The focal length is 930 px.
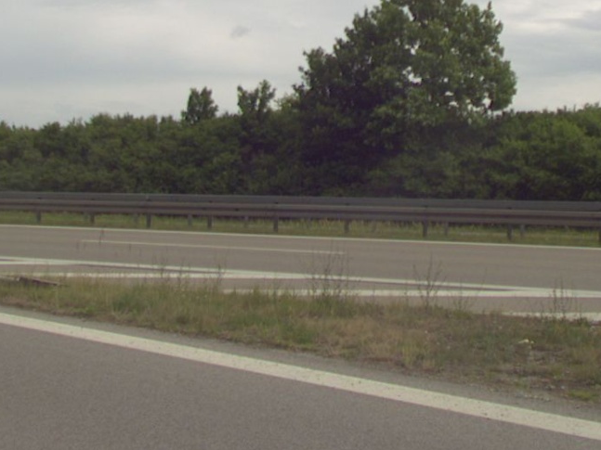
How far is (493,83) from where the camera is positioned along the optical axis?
45141 millimetres

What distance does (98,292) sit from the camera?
10215 millimetres

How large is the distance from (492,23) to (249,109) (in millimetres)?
13601

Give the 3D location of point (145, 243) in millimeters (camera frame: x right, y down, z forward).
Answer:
(-3293, 377, 19780)

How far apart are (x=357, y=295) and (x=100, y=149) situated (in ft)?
142

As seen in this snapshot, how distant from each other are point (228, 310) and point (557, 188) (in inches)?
1280

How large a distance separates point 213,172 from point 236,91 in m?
5.05

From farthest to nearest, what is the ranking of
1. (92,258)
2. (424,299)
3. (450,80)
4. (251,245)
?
(450,80), (251,245), (92,258), (424,299)

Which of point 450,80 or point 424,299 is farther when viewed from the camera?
point 450,80

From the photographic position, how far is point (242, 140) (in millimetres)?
48745

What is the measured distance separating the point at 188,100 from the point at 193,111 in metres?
0.79

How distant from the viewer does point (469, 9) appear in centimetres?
4524

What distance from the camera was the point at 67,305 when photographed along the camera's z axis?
9778mm

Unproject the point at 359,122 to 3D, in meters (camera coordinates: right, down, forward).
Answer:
(2.81, -4.74, 43.56)

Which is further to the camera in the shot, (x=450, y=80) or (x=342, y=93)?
(x=342, y=93)

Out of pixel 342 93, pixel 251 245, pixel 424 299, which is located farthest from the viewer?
pixel 342 93

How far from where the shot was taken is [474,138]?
1694 inches

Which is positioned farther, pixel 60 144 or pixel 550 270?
pixel 60 144

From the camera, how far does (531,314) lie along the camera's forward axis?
30.1ft

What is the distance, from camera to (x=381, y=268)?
1429 centimetres

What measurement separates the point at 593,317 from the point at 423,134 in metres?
35.3

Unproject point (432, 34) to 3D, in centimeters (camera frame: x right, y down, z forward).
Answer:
(610, -855, 4223)

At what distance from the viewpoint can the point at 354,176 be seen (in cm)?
4391
